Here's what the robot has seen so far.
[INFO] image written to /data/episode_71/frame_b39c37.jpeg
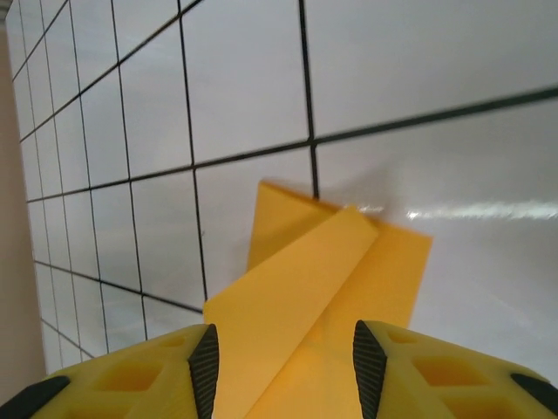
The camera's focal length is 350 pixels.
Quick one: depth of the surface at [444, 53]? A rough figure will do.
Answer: 119 millimeters
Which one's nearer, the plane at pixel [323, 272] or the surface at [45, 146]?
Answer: the plane at pixel [323, 272]
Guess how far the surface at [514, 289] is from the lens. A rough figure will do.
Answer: 112 millimeters
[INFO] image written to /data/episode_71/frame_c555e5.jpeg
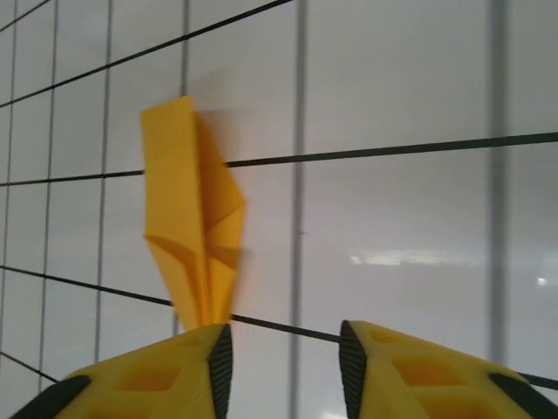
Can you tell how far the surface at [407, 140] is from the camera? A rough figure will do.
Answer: 170 millimeters
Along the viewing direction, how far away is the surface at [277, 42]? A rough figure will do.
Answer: 213 millimeters
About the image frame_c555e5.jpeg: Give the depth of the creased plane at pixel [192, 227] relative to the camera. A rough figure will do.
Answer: 218 millimeters
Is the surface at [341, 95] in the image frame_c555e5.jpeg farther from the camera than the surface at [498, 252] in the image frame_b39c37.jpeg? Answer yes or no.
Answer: yes
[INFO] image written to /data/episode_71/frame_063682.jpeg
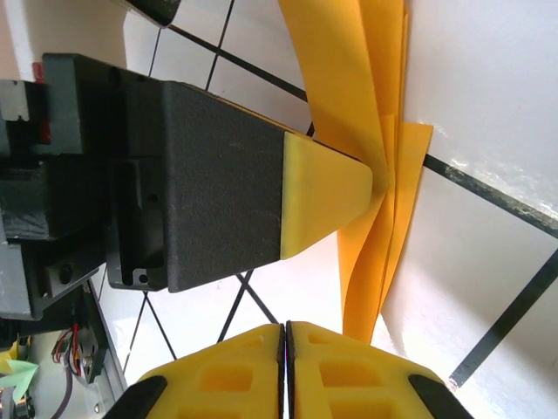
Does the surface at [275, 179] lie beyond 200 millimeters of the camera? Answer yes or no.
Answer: no
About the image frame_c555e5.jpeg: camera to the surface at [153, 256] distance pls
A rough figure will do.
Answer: 253 millimeters
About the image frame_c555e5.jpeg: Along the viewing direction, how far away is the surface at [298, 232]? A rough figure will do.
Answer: 201 millimeters
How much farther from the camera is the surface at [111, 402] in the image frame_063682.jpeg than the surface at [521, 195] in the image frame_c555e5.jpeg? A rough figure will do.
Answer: 201 millimeters
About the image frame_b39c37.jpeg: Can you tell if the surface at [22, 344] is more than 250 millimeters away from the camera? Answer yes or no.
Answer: yes
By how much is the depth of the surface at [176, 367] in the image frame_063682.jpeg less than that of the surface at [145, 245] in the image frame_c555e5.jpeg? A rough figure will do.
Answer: 206 millimeters
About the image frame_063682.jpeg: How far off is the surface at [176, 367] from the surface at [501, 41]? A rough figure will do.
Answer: 120 millimeters
